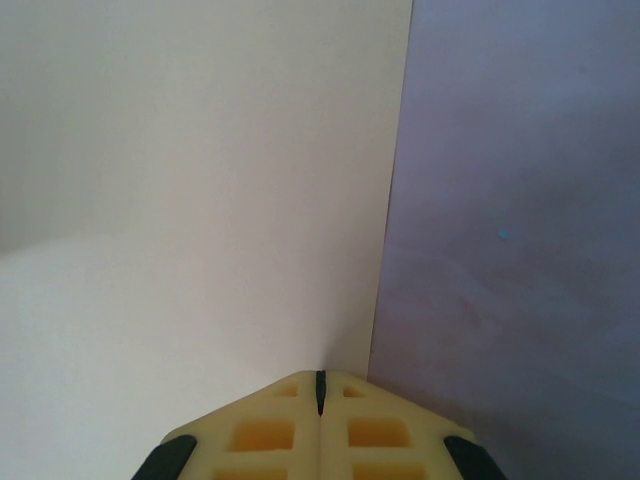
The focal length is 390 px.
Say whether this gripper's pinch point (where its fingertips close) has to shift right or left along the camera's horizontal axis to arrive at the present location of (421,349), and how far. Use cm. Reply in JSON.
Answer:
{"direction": "right", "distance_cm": 2.1}

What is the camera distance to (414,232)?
79 mm

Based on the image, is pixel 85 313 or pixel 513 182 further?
pixel 85 313

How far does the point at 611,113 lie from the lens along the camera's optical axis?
6.0 cm

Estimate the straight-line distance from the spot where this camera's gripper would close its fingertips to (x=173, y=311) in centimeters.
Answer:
5.5

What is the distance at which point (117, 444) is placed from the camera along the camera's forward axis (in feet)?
0.487

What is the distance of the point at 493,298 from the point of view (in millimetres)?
73

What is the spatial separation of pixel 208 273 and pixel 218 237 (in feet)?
0.038

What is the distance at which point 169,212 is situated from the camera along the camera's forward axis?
0.374 ft

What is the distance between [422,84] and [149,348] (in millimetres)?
114

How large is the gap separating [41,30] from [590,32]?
0.159m

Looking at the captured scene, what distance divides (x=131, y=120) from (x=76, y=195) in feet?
0.134

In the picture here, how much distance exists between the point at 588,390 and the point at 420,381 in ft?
0.098

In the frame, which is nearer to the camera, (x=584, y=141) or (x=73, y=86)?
(x=584, y=141)

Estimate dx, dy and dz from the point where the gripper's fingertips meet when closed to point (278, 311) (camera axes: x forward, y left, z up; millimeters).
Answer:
(6, 11, 18)

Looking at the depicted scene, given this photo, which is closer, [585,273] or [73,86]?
[585,273]

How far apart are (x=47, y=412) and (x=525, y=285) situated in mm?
201

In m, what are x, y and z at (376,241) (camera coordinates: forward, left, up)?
(0.083, -0.012, 0.001)

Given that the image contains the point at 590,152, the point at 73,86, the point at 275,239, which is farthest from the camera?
the point at 73,86

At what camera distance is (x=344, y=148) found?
8.4cm

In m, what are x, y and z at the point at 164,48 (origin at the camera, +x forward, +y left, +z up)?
(0.105, 0.042, 0.053)

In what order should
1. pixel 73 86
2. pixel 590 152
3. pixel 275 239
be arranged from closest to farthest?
pixel 590 152, pixel 275 239, pixel 73 86

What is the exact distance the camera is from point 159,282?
121mm

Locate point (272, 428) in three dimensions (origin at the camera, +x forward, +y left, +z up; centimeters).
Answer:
(7.1, 0.9, -3.3)

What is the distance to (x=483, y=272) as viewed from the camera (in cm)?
7.4

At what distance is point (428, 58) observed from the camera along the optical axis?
72mm

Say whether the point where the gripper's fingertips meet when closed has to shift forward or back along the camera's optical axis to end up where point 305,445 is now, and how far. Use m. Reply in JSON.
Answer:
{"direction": "back", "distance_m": 0.032}
